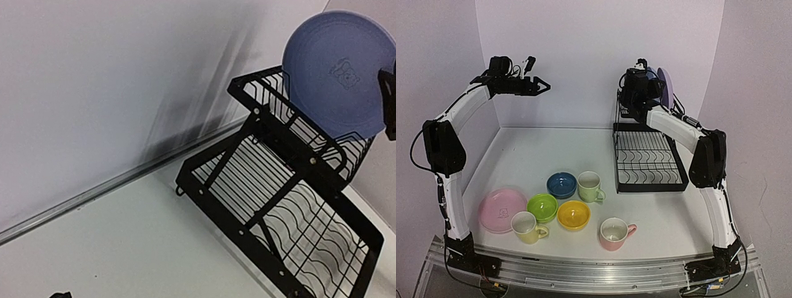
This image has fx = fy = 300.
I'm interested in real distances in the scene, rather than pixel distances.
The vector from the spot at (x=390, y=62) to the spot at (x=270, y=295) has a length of 415 mm.
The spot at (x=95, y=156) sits 461 mm from the camera.
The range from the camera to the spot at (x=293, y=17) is 619 mm.
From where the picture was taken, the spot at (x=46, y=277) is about 368 mm away.
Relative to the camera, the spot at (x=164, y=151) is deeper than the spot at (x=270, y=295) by 151 mm.
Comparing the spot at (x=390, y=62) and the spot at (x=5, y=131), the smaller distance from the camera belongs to the spot at (x=5, y=131).
